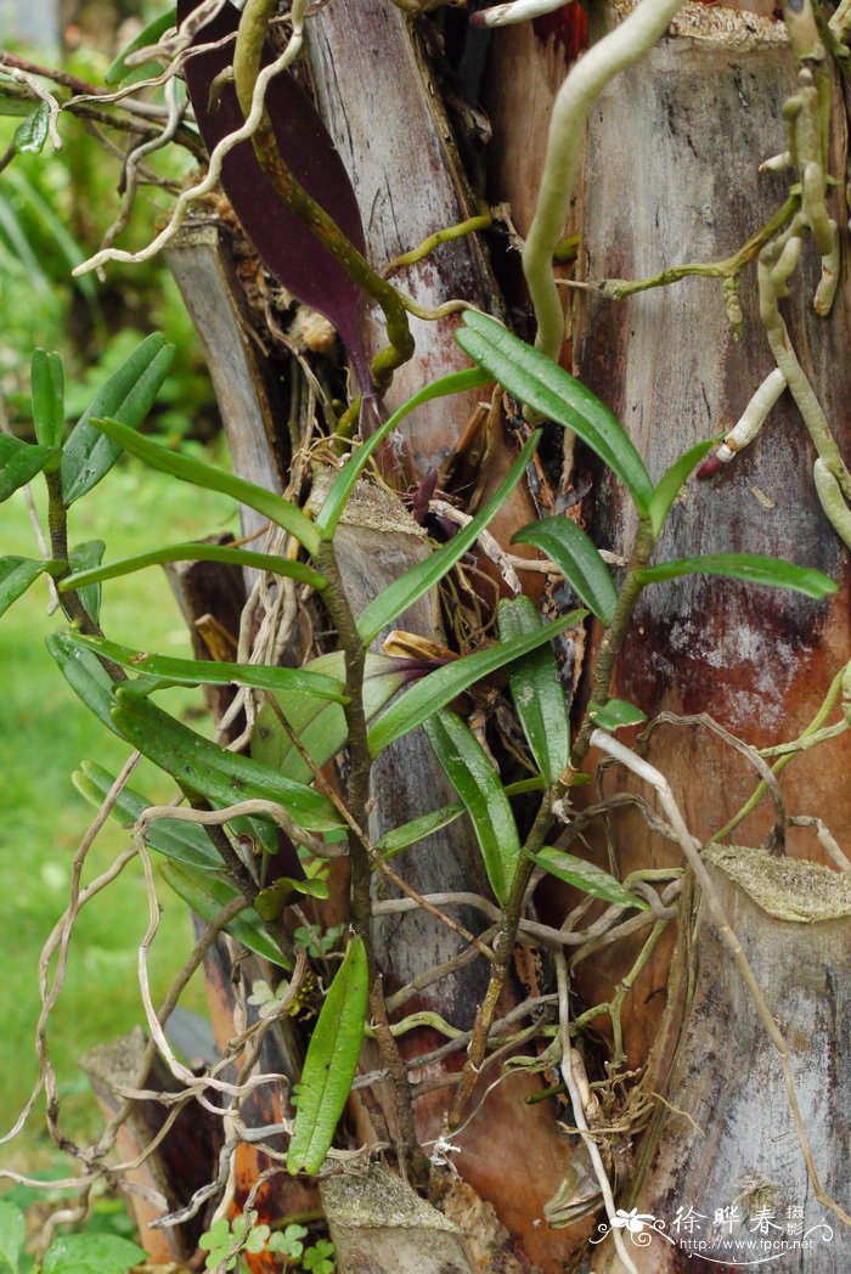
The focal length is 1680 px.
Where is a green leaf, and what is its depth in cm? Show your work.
Position in the image: (215, 670)
Endpoints: (65, 635), (343, 691)
Size in the image = sqrt((343 - 65)^2 + (691 - 635)^2) = 284 px
Real size ≈ 8.0 cm
Distance from the camera = focal length * real size / size in the image = 1680 * 8.0 / 284 = 47.3 cm
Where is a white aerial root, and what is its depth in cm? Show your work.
Position in the image: (753, 416)
Endpoints: (722, 461), (782, 373)
Size in the image = sqrt((782 - 722)^2 + (461 - 373)^2) = 107 px
Real size ≈ 3.2 cm
Distance from the camera = focal length * real size / size in the image = 1680 * 3.2 / 107 = 50.2 cm
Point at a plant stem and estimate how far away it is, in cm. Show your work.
Position in the image: (358, 846)
Endpoints: (327, 540), (420, 1183)
Size in the image = sqrt((420 - 327)^2 + (1183 - 540)^2) = 650 px
Real size ≈ 19.4 cm
Distance from the camera = focal length * real size / size in the image = 1680 * 19.4 / 650 = 50.1 cm
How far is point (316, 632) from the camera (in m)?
0.629
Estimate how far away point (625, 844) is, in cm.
55.8
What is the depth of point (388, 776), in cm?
57.4
